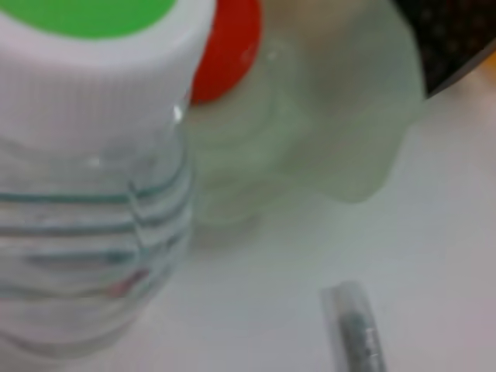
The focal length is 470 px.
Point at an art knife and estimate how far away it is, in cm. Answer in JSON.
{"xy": [356, 334], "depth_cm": 24.4}
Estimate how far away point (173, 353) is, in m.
0.211
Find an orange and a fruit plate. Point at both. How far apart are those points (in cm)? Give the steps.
Orange: at (229, 53), depth ≈ 24.0 cm
Fruit plate: at (340, 116), depth ≈ 26.9 cm
Difference across the image ≈ 6.8 cm
Depth difference = 26.9 - 24.0 = 2.9 cm
Distance = √(difference across the image² + depth difference²) = √(6.8² + 2.9²) = 7.4 cm
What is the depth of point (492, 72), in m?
0.375
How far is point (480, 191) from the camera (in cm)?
32.1
